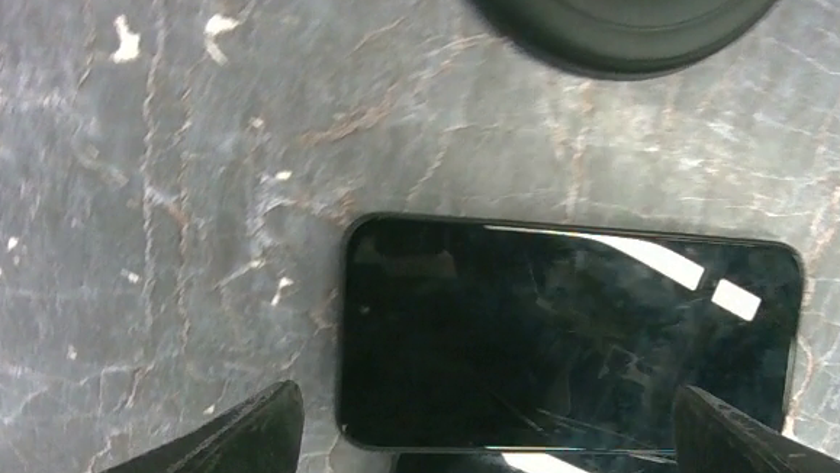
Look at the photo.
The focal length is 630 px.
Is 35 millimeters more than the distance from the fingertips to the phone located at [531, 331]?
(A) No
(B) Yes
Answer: A
